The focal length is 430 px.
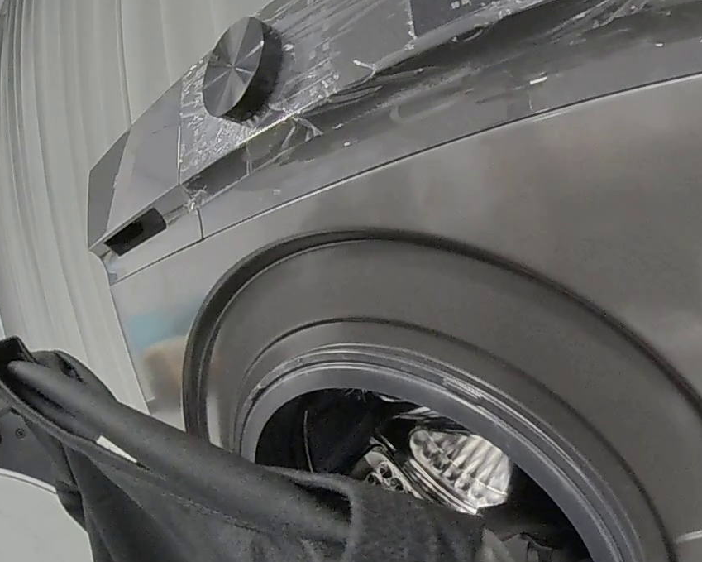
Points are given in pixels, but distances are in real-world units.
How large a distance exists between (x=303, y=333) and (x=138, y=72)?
1.12 metres

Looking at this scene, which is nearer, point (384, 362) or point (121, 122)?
point (384, 362)

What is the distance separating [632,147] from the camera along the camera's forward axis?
13.0cm

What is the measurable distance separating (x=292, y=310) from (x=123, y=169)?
218 millimetres

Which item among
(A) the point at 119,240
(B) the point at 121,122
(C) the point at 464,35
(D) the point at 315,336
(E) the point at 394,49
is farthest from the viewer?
(B) the point at 121,122

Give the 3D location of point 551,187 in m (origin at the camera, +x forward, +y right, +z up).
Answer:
(0.151, 0.076, 0.037)

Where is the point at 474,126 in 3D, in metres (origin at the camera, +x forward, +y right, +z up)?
(0.165, 0.048, 0.064)

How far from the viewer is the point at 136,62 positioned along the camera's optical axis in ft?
3.49

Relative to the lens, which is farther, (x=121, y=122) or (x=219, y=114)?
(x=121, y=122)

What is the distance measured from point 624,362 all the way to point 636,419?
2.9 centimetres

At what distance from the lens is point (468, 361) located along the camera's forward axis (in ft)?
0.67

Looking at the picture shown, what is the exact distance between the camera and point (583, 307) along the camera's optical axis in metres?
0.16

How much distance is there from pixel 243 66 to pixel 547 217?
0.18 metres

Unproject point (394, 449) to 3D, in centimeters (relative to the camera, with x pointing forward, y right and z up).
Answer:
(64.9, 6.3, -26.6)

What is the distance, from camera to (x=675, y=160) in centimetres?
12.1

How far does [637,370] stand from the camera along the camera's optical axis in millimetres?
147

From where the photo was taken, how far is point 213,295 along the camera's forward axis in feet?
1.00

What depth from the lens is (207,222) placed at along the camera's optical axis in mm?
289

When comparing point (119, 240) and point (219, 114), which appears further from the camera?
point (119, 240)

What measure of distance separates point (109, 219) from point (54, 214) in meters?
1.67

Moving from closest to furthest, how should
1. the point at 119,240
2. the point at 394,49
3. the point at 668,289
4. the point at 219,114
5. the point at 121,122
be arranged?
the point at 668,289, the point at 394,49, the point at 219,114, the point at 119,240, the point at 121,122

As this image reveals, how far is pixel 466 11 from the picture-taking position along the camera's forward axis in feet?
0.49

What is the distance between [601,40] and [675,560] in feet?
0.79
